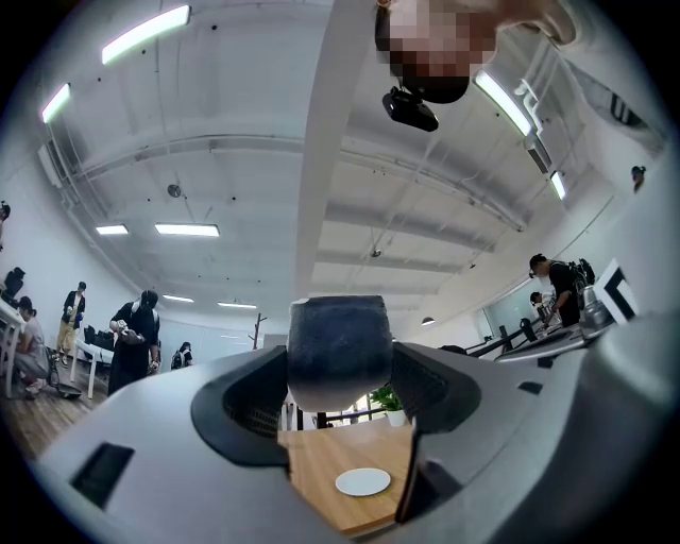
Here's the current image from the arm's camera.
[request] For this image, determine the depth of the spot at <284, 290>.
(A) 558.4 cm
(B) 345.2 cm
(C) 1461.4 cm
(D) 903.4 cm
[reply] (A) 558.4 cm
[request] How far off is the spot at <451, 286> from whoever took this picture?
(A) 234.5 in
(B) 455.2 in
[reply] (A) 234.5 in
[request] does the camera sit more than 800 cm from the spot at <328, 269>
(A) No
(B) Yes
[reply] (A) No
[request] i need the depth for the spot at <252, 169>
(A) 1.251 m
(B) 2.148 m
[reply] (B) 2.148 m
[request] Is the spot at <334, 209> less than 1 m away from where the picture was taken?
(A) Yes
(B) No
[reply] (B) No
